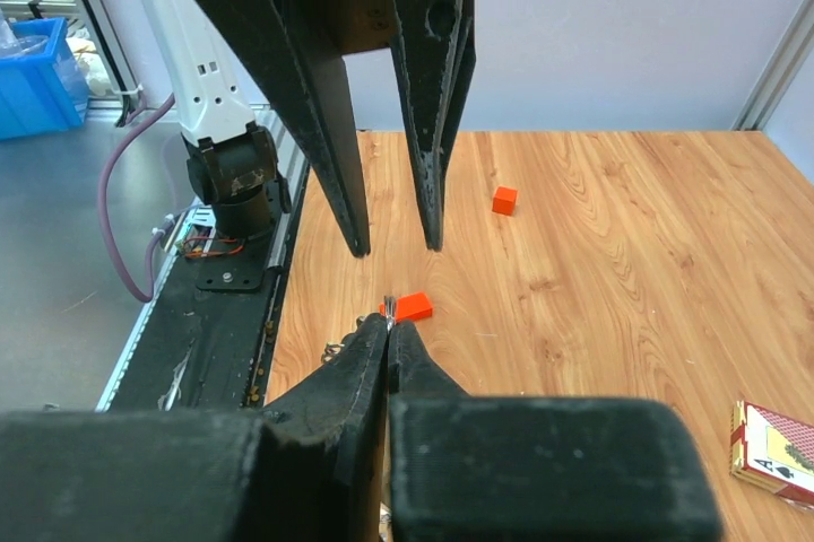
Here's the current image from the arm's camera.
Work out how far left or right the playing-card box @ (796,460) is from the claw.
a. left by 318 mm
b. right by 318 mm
b
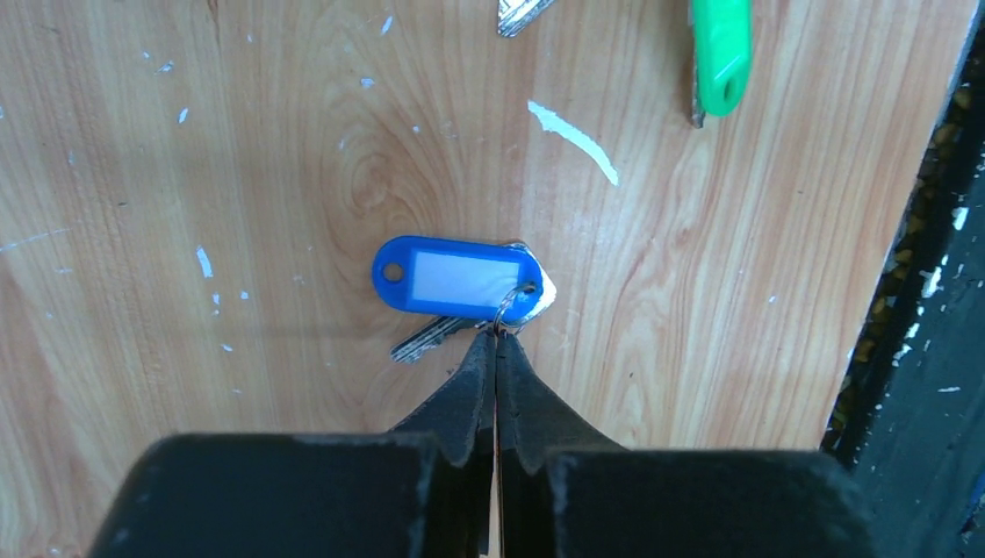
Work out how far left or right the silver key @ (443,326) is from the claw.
left by 16 mm
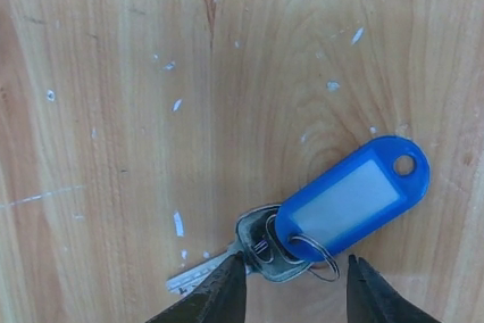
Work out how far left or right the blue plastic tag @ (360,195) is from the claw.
right by 18 mm
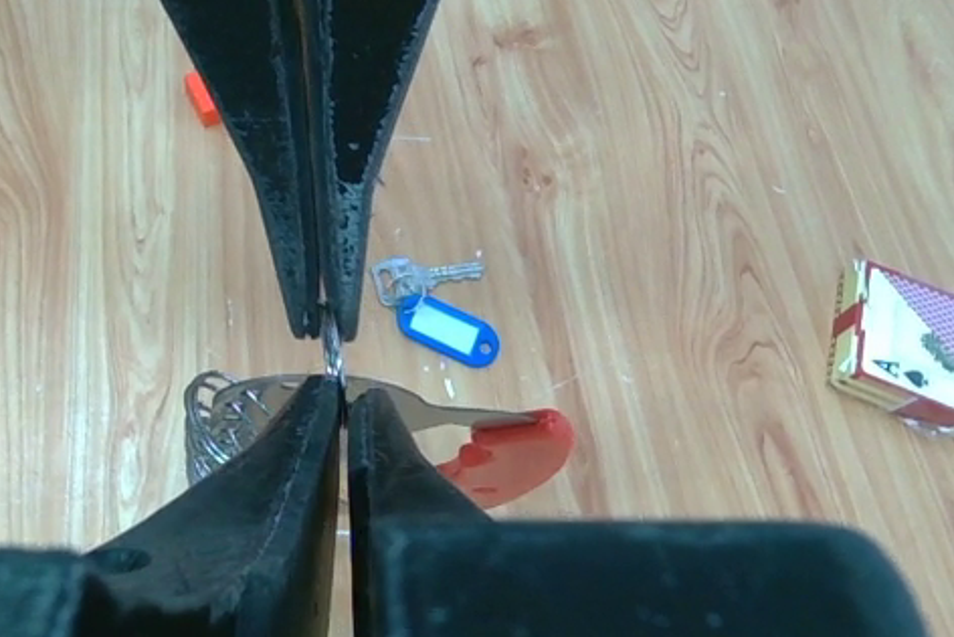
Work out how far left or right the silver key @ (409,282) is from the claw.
right by 19 mm
